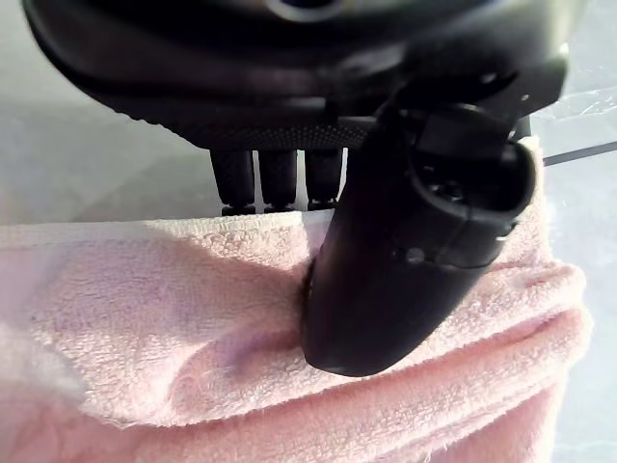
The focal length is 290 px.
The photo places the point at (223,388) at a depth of 9 cm.
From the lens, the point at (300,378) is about 9 cm away.
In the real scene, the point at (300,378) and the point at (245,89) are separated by 8 cm, point to point.
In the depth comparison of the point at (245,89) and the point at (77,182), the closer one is the point at (245,89).
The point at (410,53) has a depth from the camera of 5 cm.
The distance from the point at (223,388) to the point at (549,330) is 11 cm.
